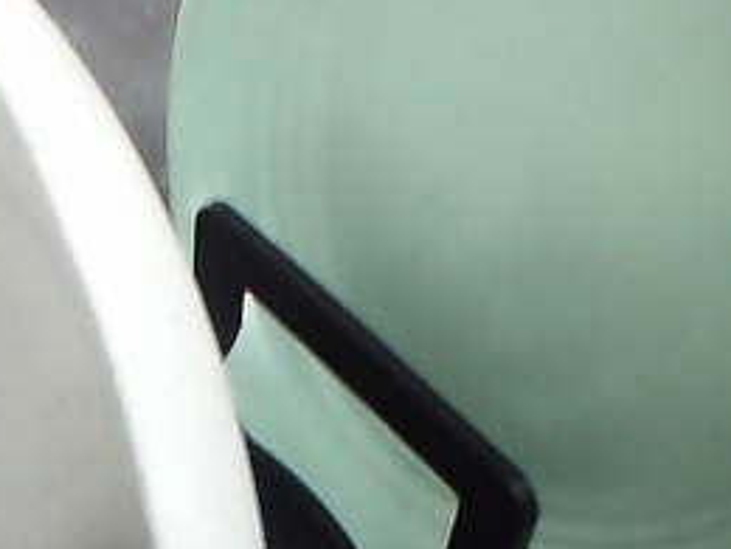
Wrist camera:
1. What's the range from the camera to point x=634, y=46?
25.5 cm.
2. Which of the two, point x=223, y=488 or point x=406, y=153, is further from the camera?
Point x=406, y=153, by depth.
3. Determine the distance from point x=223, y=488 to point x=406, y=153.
~18.0 cm
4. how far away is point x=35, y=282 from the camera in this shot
It's 17.8 cm away.
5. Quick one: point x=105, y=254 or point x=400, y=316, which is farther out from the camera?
Looks like point x=400, y=316.
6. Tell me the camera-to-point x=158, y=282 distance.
Point x=158, y=282 sits about 12.6 cm away.
